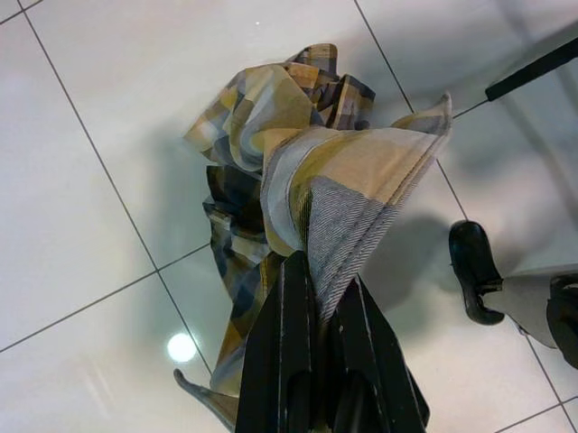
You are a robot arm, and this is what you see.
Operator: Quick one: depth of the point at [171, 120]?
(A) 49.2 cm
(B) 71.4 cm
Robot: (B) 71.4 cm
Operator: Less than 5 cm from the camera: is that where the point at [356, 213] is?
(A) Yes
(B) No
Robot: (B) No
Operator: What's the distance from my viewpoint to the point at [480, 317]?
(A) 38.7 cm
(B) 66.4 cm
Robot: (B) 66.4 cm
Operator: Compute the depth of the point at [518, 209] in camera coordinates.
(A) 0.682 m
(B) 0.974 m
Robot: (A) 0.682 m
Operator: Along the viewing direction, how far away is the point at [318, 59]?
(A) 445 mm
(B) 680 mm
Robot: (B) 680 mm
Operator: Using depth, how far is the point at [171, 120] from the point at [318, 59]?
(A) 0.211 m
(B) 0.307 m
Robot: (B) 0.307 m
